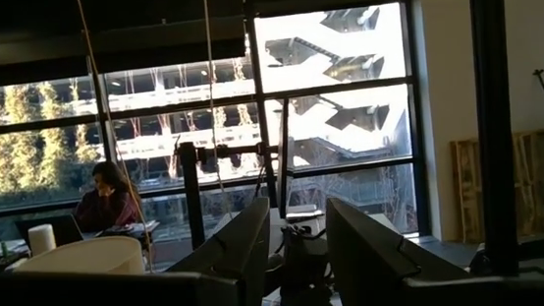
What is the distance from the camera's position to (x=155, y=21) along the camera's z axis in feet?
9.715

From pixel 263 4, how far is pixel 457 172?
2555 mm

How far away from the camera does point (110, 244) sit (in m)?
0.468

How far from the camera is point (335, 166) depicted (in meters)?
3.466

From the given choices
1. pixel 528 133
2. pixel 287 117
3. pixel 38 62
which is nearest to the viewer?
pixel 287 117

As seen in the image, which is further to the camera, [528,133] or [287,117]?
[528,133]

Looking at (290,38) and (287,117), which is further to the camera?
(290,38)

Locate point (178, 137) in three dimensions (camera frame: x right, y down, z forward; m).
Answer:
(-0.961, -0.161, 3.238)

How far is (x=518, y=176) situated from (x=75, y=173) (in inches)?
175.01

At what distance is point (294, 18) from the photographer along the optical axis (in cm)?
325.8

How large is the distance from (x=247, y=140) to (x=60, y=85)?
6.272ft

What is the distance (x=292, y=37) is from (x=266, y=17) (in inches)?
13.02

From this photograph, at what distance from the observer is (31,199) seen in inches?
123.12

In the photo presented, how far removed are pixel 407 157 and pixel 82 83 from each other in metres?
3.429

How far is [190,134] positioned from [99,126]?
2.942ft

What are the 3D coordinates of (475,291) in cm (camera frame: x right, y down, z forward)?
(2.6, 1.7, 4.0)

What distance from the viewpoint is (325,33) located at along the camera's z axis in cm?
331.3

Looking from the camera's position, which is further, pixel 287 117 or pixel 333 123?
pixel 333 123

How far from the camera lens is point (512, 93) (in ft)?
10.167

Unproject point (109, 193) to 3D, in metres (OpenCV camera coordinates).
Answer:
(-1.262, 0.312, 2.431)

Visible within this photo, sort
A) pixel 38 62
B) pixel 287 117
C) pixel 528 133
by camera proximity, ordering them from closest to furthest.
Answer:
pixel 287 117 → pixel 38 62 → pixel 528 133

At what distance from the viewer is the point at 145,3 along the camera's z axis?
9.646ft

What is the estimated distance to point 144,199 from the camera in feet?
10.760
